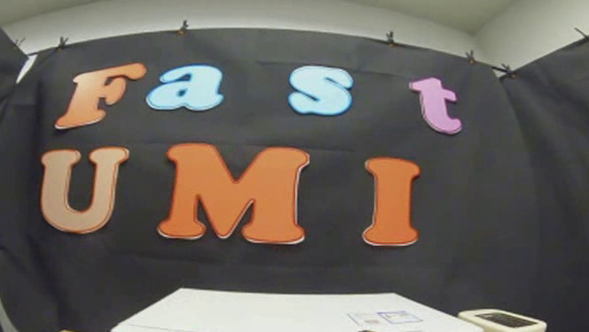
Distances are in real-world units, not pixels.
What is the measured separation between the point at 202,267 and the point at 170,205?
0.665ft

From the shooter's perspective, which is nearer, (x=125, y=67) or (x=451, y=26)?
(x=125, y=67)

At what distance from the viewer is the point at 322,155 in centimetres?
86.7

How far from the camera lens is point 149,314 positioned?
346 millimetres

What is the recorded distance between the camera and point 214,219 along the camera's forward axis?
768 mm

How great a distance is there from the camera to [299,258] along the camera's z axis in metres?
0.77

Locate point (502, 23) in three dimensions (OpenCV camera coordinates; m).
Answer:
(1.460, -1.219, 1.662)

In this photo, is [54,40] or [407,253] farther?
[54,40]

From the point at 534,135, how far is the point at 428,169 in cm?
56.2

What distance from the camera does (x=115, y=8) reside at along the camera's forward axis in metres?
1.55

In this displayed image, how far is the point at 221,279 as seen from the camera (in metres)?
0.73

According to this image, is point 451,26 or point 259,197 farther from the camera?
point 451,26

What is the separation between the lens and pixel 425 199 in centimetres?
86.3

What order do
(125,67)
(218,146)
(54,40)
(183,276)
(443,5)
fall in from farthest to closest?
1. (443,5)
2. (54,40)
3. (125,67)
4. (218,146)
5. (183,276)

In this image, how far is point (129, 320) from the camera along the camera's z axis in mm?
304

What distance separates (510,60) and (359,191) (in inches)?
65.60

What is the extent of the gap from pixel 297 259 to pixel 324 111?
0.49 metres

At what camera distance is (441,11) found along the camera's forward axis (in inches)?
72.22

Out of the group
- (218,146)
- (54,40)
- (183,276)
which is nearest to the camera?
(183,276)

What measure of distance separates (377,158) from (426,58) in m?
0.60

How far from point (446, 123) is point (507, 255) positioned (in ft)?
1.76

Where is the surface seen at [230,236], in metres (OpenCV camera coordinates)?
(-0.162, 0.200, 0.762)

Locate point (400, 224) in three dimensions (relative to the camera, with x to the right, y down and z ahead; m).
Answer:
(0.293, 0.176, 0.821)
